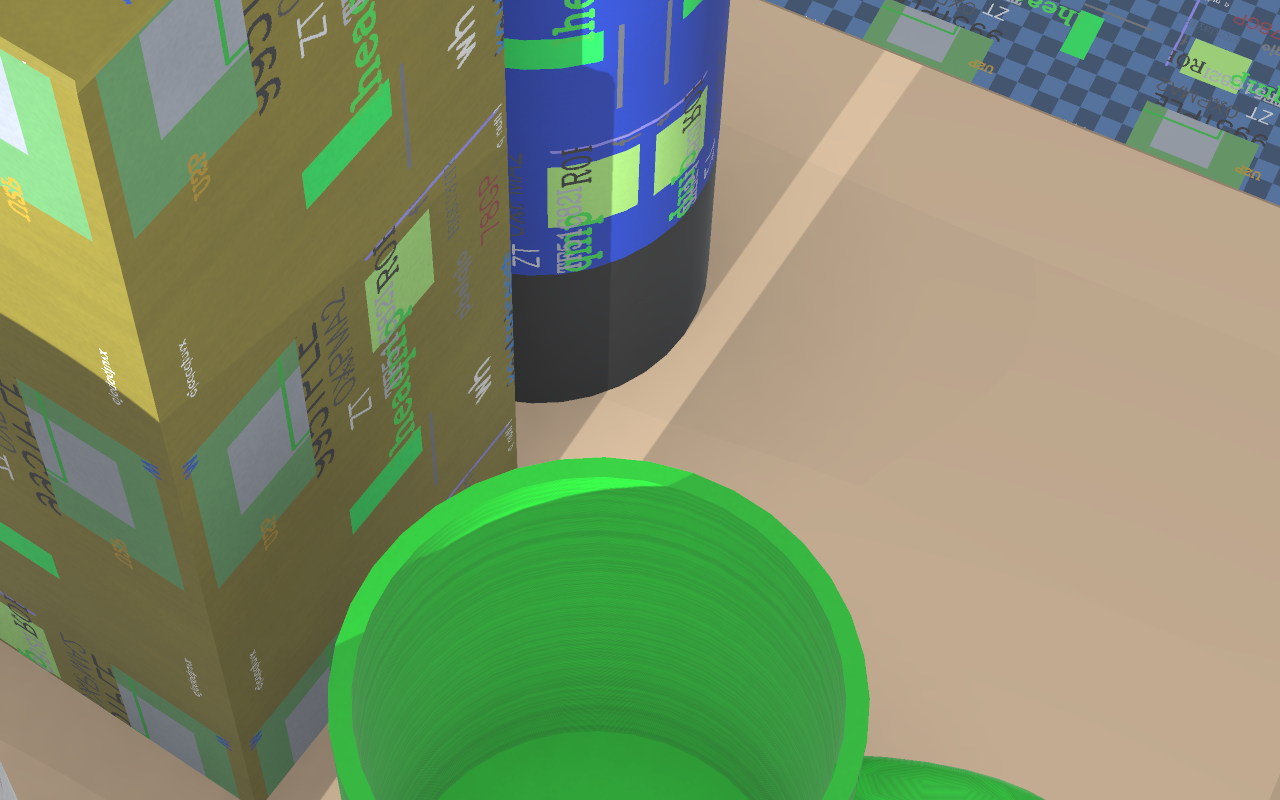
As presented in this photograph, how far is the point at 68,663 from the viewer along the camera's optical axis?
43.3cm

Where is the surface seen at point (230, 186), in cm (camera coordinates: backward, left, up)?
(-31.3, 4.7, 2.4)

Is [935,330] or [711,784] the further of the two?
[935,330]

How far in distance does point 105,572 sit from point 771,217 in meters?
0.157

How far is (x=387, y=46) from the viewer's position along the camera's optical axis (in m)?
0.330

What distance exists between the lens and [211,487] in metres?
0.352

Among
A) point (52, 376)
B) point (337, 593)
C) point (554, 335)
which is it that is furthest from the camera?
point (554, 335)

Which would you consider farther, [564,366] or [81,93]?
[564,366]

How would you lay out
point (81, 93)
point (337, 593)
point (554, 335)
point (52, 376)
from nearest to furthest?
point (81, 93)
point (52, 376)
point (337, 593)
point (554, 335)

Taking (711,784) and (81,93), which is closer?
(81,93)

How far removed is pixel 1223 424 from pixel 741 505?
0.140 metres

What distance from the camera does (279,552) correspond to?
1.259 ft

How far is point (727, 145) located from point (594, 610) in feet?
0.424

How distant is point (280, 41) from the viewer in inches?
12.01

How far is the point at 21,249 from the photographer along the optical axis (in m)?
0.313

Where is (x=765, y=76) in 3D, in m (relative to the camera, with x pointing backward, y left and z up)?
(-0.510, -0.023, 0.060)

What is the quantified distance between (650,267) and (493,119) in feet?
0.268

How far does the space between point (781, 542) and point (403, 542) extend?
0.163 ft

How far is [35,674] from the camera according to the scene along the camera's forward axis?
1.457 feet

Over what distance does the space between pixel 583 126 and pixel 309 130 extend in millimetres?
88

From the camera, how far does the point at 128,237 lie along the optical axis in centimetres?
29.8

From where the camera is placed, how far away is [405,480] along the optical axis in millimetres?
414

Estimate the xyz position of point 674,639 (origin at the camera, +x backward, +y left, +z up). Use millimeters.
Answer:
(-404, -5, -35)
